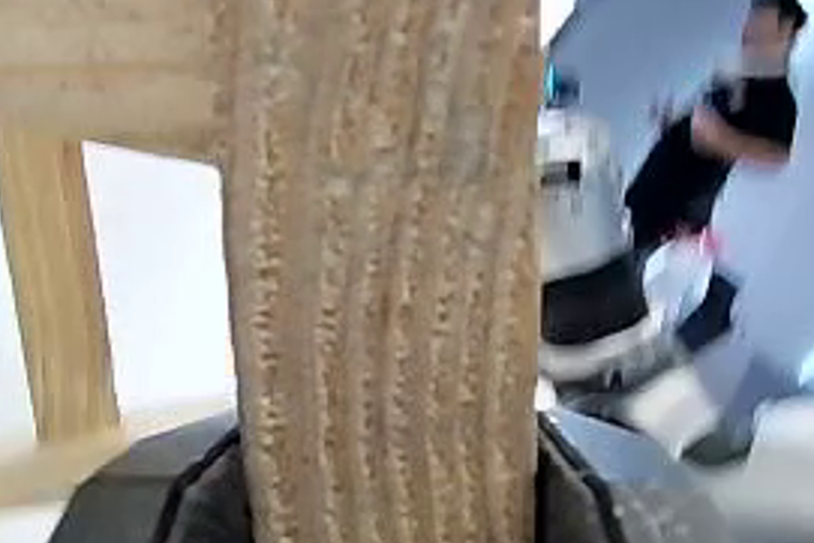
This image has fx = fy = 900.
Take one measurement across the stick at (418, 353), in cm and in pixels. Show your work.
Physical size ≈ 2.7 cm
Edge pixels: (234, 349), (534, 356)
Size in the image = sqrt((534 - 234)^2 + (356 - 349)^2) = 300 px
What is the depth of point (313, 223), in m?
0.080
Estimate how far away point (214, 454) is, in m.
0.082
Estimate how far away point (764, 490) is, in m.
0.373
